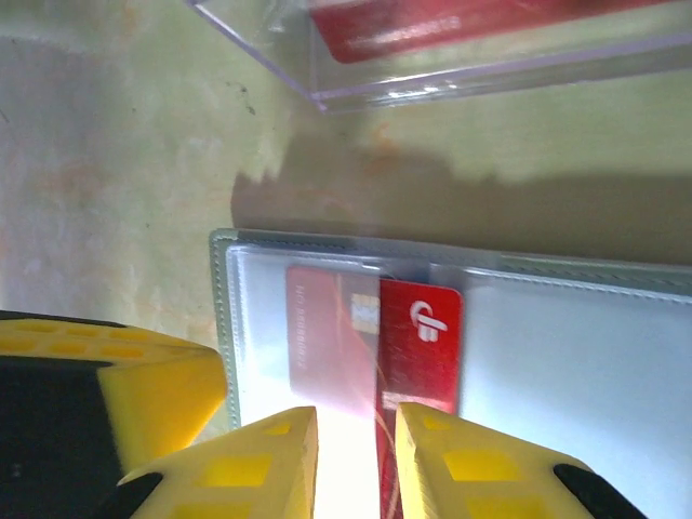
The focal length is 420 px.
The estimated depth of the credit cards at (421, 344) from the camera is 11.0 cm.
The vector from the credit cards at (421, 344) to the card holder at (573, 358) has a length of 3.6 cm.
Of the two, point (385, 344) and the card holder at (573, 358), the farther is point (385, 344).
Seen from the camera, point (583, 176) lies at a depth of 9.2 cm.
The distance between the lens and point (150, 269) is 18.9 cm.
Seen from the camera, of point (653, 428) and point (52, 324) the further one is point (52, 324).
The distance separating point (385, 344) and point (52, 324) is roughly 9.8 cm.
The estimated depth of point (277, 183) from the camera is 13.9 cm.
